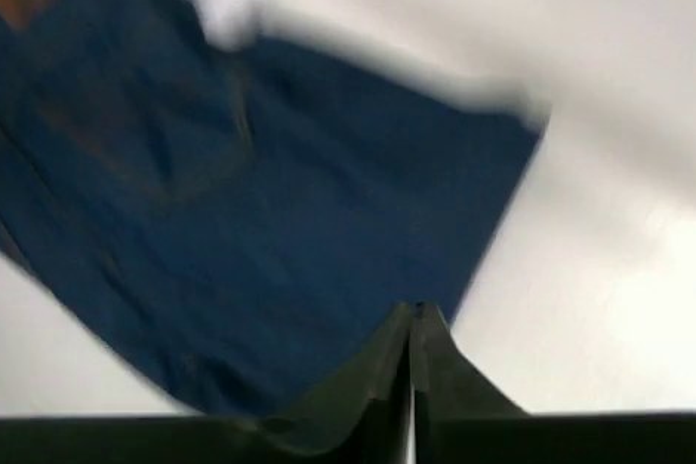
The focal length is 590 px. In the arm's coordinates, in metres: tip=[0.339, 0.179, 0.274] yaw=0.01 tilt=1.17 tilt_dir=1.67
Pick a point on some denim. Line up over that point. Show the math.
Denim: at (230, 211)
Going straight down, the gripper lands at: (500, 372)
Gap right in the picture: about -0.183 m
Gap up in the picture: about 0.112 m
Picture right, in the arm's axes = (cos(yaw), sin(yaw)) = (cos(0.01), sin(0.01)) = (1.000, 0.010)
Picture up, in the arm's axes = (-sin(yaw), cos(yaw)) = (-0.010, 1.000)
Move = gap right * picture right + gap up * picture up = -0.183 * (1.000, 0.010) + 0.112 * (-0.010, 1.000) = (-0.184, 0.110) m
Goal = tip + move = (0.339, 0.179) + (-0.184, 0.110) = (0.155, 0.289) m
Length of the move = sqrt((-0.184)^2 + 0.110^2) = 0.214 m
Lined up already (within 0.02 m)? 0.214 >= 0.02, so no
